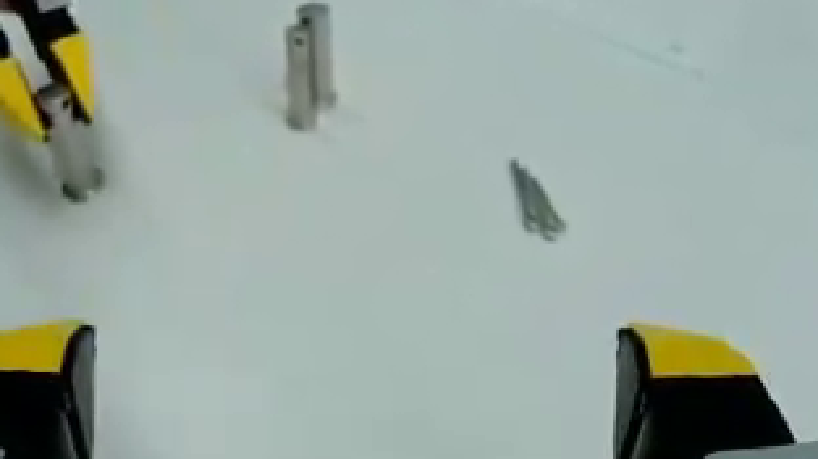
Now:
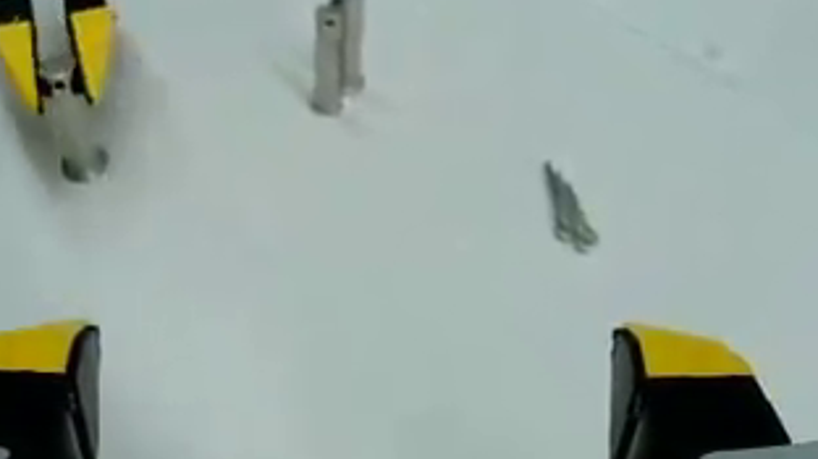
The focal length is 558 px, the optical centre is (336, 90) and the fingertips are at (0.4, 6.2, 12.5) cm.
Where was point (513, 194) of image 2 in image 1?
[484, 196]
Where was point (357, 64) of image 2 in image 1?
[328, 80]
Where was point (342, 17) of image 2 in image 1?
[310, 36]
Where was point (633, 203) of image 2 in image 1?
[602, 197]
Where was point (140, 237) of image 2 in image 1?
[129, 250]
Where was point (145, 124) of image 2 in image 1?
[128, 147]
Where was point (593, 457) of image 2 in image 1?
[588, 458]
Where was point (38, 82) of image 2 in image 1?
[39, 114]
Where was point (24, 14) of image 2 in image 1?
[4, 49]
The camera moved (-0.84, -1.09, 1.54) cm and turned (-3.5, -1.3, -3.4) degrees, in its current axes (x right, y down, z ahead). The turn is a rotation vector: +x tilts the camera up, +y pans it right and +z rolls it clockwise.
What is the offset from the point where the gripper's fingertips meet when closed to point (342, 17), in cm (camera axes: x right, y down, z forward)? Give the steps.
Match in image 1: (310, 36)
Lens distortion: too large to triangulate
Estimated depth ≈ 28.6 cm
Right of the camera = (x − centre x) × depth ÷ focal length = (342 − 336) × 28.6 ÷ 558 = 0.3 cm
Down from the camera = (y − centre y) × depth ÷ focal length = (17 − 90) × 28.6 ÷ 558 = -3.7 cm
From the fingertips = (right, down, depth) − fingertips = (0.3, -3.7, 28.6) − (0.4, 6.2, 12.5) = (-0.1, -9.9, 16.1) cm
Between the fingers? no
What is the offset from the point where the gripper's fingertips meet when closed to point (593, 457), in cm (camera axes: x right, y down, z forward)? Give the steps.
Match in image 1: (588, 458)
Lens distortion: too large to triangulate
Estimated depth ≈ 15.4 cm
Right of the camera ≈ 9.3 cm
Down from the camera ≈ 13.3 cm
From the fingertips = (right, down, depth) − fingertips = (9.3, 13.3, 15.4) − (0.4, 6.2, 12.5) = (8.9, 7.1, 2.9) cm
Between the fingers? no
